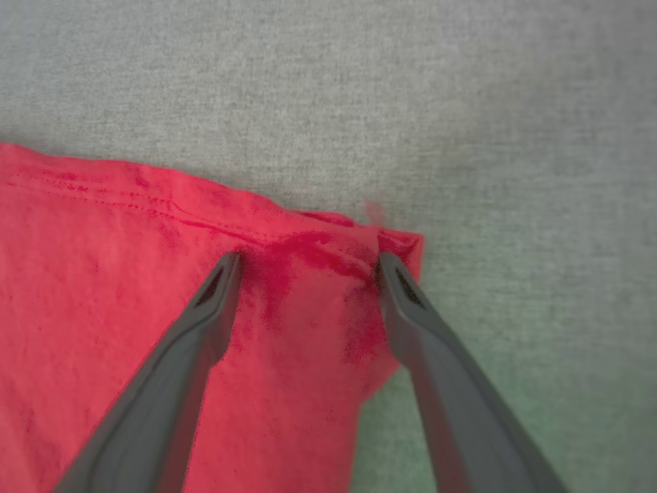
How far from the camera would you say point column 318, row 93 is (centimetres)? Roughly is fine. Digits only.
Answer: 12
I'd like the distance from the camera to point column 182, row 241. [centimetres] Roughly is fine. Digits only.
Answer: 12
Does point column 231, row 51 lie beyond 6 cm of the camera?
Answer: Yes.
